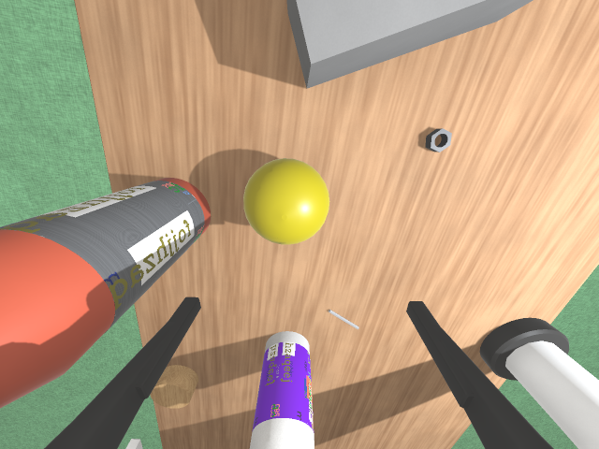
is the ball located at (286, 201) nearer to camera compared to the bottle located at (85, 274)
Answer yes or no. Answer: no
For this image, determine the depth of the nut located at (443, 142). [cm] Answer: 17.9 centimetres
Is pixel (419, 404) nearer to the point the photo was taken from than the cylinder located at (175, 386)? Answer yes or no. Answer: no
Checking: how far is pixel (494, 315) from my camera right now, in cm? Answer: 25.8 centimetres
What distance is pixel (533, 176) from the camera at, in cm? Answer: 19.4 centimetres
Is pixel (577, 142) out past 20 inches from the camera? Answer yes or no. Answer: no
